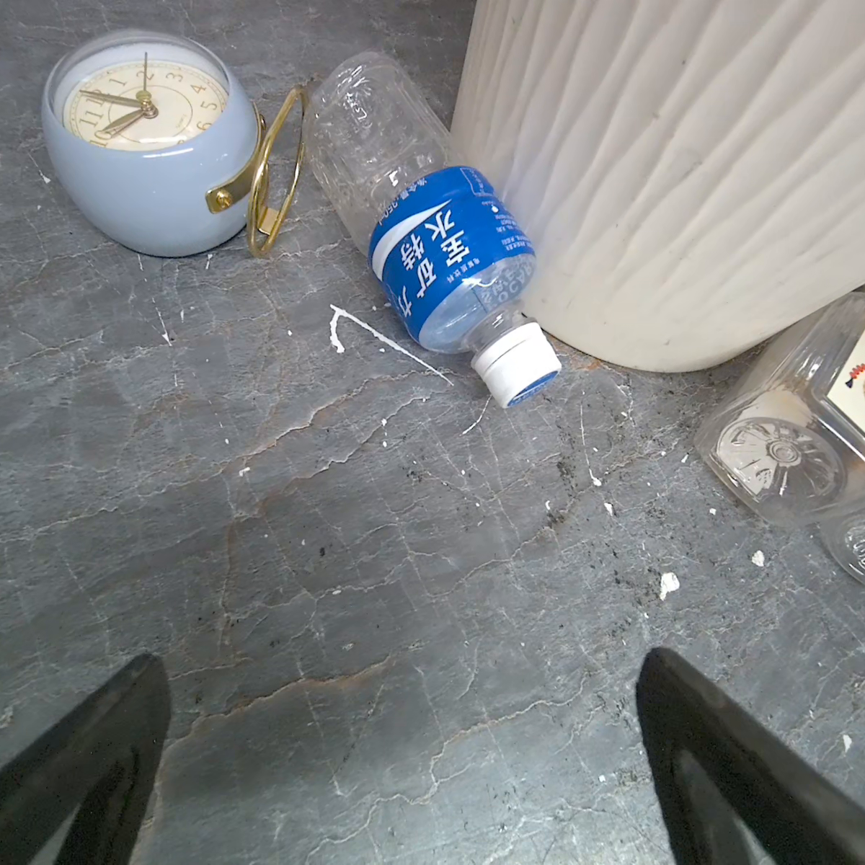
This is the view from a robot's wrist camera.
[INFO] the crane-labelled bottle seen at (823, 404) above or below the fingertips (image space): above
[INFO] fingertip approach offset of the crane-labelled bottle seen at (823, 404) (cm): 10.9
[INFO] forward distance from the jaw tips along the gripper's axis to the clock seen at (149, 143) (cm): 16.4
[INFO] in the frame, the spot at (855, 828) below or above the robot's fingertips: below
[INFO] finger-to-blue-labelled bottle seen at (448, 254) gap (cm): 14.3
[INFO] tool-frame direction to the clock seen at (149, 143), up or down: up
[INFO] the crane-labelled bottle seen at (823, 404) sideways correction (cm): right by 16.8
